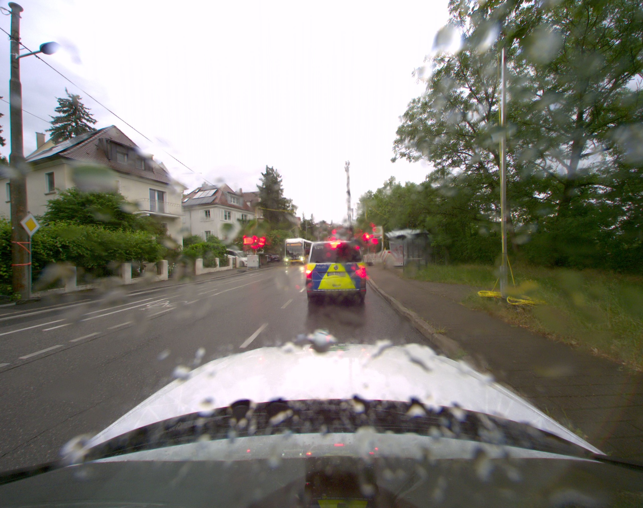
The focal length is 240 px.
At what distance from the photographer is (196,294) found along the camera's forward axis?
9.16 m

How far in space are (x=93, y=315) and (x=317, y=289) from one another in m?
5.80

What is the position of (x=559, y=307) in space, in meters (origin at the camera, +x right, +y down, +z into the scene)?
(4.10, 0.95, 4.22)

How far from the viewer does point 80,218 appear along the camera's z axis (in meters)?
13.2

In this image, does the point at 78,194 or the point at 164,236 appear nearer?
the point at 78,194

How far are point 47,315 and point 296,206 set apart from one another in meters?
59.9

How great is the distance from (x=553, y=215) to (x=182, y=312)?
49.3 ft

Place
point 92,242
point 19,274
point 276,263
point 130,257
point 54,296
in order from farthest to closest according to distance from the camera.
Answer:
point 276,263
point 130,257
point 92,242
point 54,296
point 19,274

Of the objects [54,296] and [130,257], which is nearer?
[54,296]

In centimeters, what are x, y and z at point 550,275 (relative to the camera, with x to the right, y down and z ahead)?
(904, 93, 971)

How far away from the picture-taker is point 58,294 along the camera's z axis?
8.94m

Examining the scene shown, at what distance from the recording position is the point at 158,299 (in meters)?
8.22

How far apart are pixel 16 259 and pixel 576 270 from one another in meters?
20.9

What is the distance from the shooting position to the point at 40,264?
8345 mm

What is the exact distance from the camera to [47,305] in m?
7.23

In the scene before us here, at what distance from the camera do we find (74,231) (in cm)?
979

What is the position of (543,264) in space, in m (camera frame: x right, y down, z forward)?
(10.15, 0.56, 11.24)

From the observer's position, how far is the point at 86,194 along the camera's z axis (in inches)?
539

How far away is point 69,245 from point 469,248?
67.5ft

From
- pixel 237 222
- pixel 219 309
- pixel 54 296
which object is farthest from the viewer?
pixel 237 222

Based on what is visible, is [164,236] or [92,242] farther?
[164,236]

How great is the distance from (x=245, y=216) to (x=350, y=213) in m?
26.3

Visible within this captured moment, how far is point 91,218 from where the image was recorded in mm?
13317
